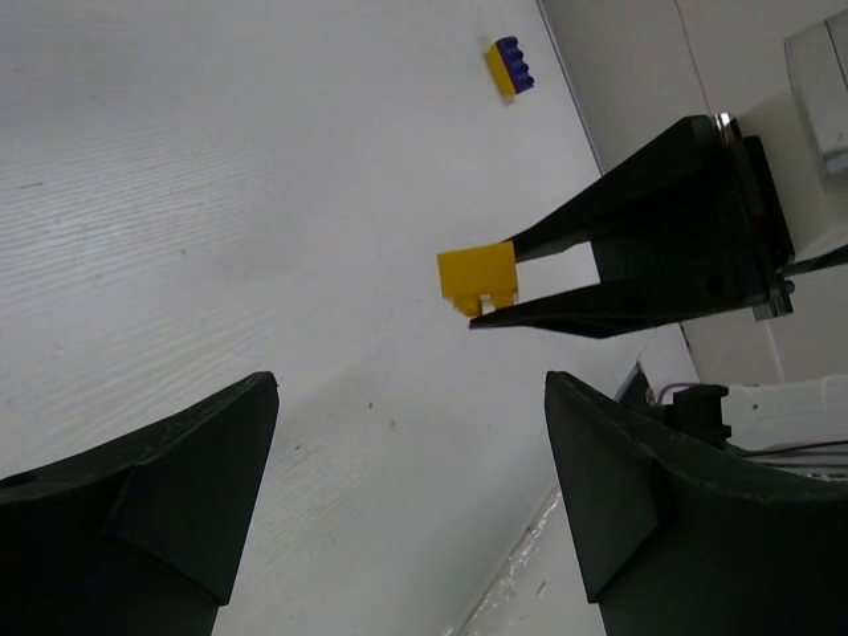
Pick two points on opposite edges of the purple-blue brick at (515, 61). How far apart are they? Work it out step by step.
Actual size ≈ 6.4 cm
Edges: (504, 37), (527, 89)
Size in the image = √((527 - 504)² + (89 - 37)²) = 57 px
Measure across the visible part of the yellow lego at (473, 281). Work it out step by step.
Actual size ≈ 3.2 cm
Edges: (441, 288), (517, 274)
Size in the image = √((517 - 441)² + (288 - 274)²) = 77 px
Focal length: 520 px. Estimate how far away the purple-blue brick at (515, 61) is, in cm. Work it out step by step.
Distance = focal length × actual size / size in the image = 520 × 6.4 / 57 = 58.4 cm
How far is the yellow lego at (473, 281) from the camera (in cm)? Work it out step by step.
Distance = focal length × actual size / size in the image = 520 × 3.2 / 77 = 21.6 cm
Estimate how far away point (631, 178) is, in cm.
20.8
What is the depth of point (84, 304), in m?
0.28
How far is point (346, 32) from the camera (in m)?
0.46
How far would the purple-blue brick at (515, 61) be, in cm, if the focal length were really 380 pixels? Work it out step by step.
Distance = focal length × actual size / size in the image = 380 × 6.4 / 57 = 42.7 cm
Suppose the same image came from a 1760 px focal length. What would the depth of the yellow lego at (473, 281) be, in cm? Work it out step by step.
Distance = focal length × actual size / size in the image = 1760 × 3.2 / 77 = 73.1 cm
